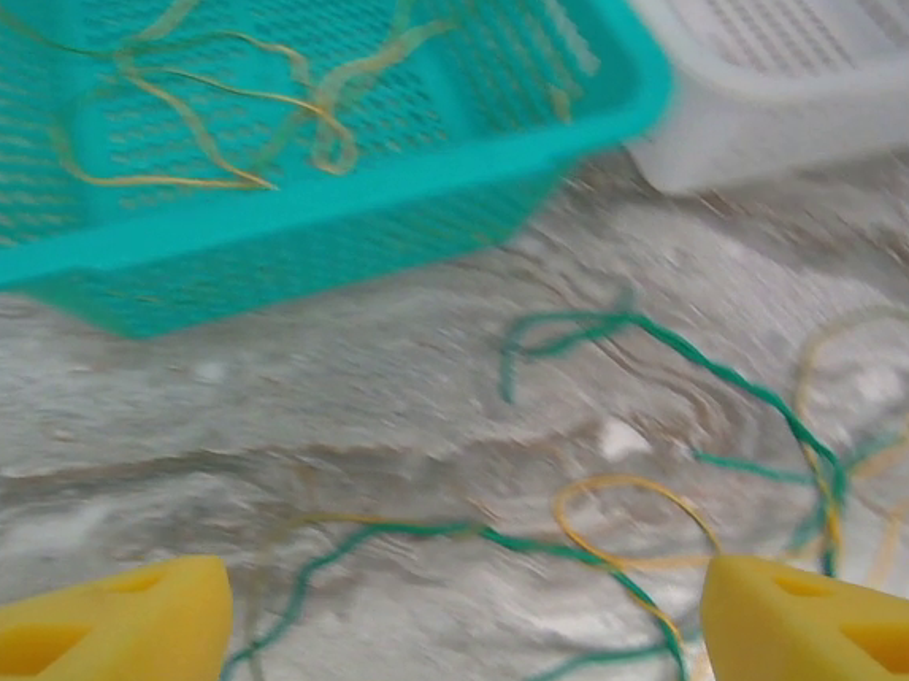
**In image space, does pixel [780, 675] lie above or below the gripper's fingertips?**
below

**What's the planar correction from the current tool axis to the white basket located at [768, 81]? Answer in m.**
right: 0.11 metres, up: 0.07 metres

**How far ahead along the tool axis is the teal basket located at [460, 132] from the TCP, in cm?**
roughly 28 centimetres

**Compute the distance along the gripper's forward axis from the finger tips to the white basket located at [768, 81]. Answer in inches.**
roughly 7 inches

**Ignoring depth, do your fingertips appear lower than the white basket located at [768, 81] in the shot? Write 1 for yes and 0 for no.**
1

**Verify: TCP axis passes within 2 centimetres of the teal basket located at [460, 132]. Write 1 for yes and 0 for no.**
0

